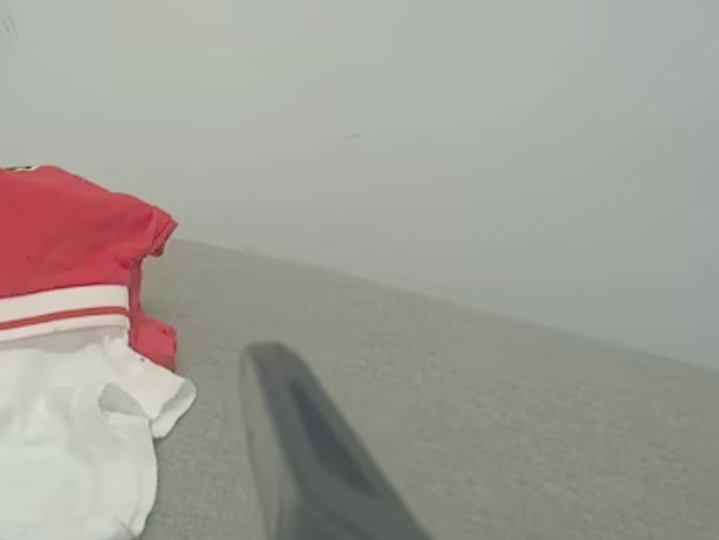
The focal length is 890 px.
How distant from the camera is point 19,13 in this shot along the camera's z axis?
0.71m

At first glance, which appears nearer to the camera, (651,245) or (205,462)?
(205,462)

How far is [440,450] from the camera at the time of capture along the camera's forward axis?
0.38m

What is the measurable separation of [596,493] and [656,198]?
34.9 centimetres

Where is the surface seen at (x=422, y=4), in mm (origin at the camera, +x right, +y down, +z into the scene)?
(40, -184, 663)

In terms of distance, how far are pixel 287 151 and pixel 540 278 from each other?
20.9 cm

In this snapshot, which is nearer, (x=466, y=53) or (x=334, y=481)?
(x=334, y=481)

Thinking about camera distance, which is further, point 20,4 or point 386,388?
point 20,4

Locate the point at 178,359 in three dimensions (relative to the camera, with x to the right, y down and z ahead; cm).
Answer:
(-8.3, 4.2, 41.2)

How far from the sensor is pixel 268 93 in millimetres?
702

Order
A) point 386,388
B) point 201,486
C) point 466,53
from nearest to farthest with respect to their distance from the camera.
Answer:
point 201,486 < point 386,388 < point 466,53

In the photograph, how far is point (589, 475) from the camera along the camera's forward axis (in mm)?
390

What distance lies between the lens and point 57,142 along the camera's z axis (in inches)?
29.35

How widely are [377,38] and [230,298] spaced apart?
0.894 feet

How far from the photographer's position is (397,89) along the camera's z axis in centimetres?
68.5

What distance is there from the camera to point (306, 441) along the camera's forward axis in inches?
3.44

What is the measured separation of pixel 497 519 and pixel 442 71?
40.2 centimetres

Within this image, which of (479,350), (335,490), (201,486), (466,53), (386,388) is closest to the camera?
(335,490)

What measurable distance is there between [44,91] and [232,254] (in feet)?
0.98

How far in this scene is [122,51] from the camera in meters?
0.71

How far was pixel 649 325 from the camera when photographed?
0.71m

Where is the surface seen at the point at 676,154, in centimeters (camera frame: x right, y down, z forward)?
(20.2, -7.5, 67.2)

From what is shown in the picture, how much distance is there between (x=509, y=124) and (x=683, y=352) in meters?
0.20
